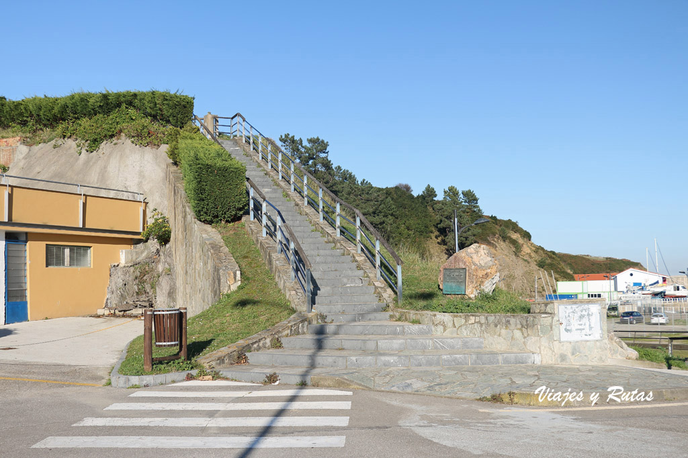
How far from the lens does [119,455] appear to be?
5203 mm

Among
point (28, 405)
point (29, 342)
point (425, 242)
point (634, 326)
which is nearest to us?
point (28, 405)

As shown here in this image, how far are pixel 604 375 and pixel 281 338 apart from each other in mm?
5744

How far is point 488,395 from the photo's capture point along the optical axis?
7.52 metres

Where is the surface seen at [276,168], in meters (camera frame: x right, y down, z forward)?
(-2.83, -2.52, 22.73)

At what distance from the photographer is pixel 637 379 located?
8.03 metres

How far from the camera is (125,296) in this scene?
2119 cm

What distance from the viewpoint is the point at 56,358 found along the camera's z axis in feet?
36.6

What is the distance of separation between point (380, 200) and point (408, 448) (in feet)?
167

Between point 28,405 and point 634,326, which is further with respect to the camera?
point 634,326

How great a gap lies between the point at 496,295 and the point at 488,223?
5683cm

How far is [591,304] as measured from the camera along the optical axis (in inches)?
386

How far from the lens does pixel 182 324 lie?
9320 mm

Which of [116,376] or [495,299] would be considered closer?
[116,376]

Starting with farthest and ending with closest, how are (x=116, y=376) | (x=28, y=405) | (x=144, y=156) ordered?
1. (x=144, y=156)
2. (x=116, y=376)
3. (x=28, y=405)

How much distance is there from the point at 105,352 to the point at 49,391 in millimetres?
4245

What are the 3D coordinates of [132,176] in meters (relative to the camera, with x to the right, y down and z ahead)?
(-9.67, -2.38, 24.73)

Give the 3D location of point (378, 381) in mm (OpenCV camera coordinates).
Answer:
(531, 2333, 8312)

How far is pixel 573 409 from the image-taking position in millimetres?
6996

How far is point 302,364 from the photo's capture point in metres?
9.49

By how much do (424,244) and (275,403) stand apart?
53915mm

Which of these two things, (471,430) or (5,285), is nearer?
(471,430)

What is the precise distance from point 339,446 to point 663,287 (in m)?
87.7
